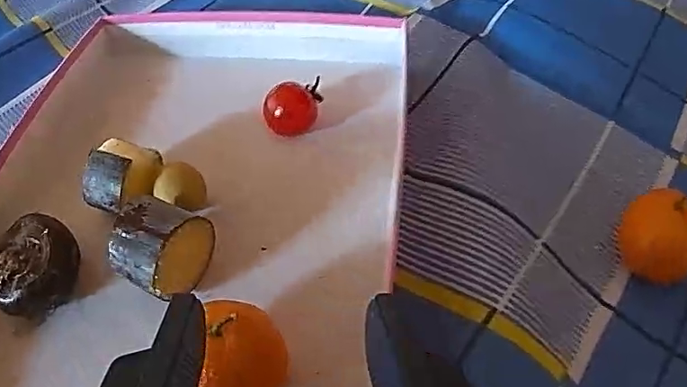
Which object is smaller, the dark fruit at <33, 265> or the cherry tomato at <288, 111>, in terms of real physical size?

cherry tomato

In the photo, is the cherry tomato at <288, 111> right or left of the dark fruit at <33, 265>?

right

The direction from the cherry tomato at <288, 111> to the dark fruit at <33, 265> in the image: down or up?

down

